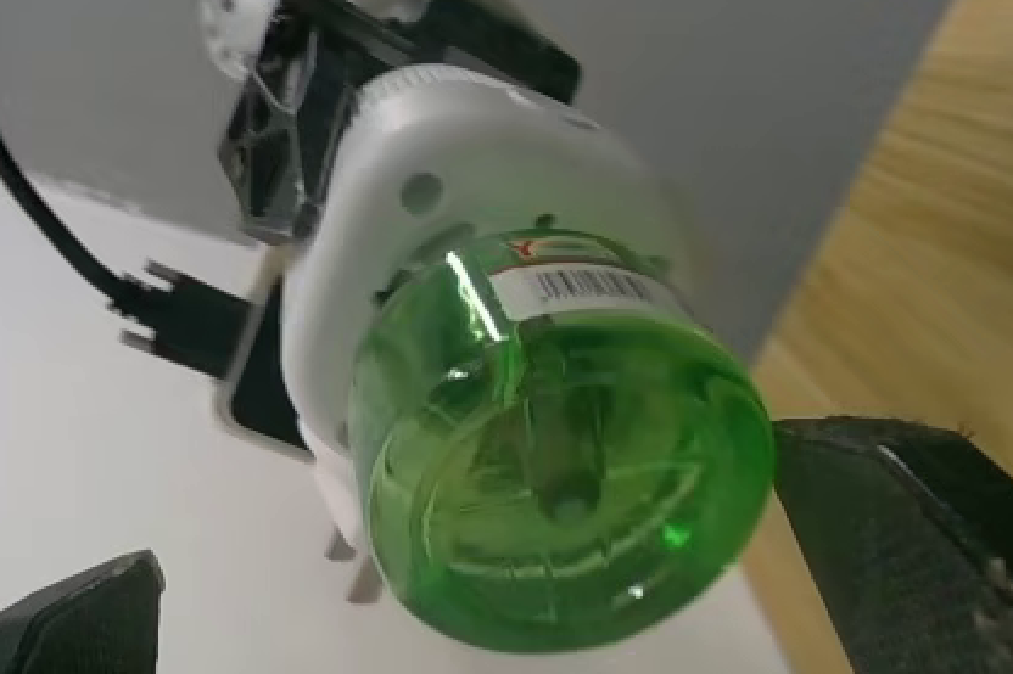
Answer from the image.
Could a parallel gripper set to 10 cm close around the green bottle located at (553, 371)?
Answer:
Yes.
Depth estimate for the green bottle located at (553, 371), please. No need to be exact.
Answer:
4 in.
